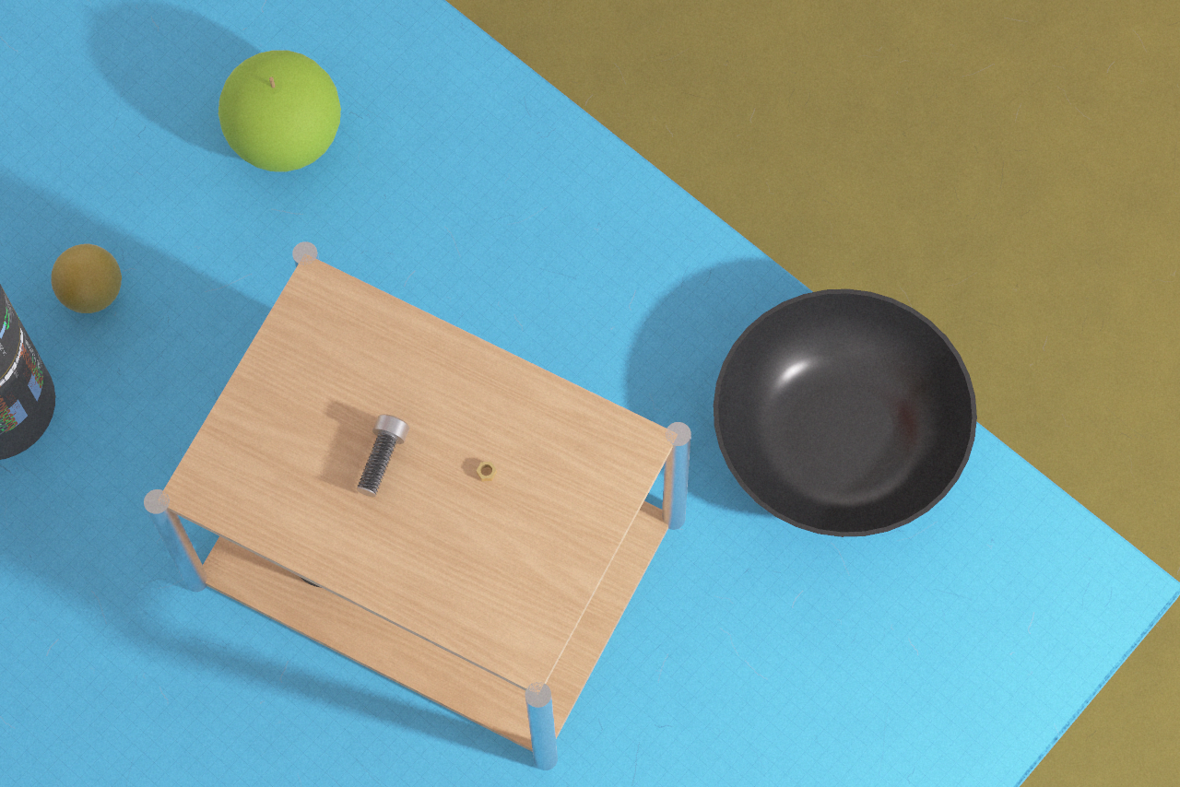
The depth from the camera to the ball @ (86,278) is 5.7 ft.
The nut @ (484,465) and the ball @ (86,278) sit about 1.0 ft from each other.
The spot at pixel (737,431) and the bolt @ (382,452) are 0.8 ft apart.
